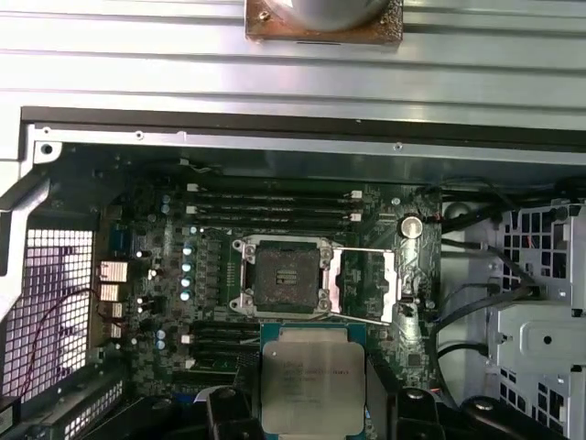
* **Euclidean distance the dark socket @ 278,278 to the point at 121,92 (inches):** 9.7
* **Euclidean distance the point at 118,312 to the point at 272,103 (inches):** 9.7
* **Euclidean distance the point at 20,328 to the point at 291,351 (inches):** 6.9
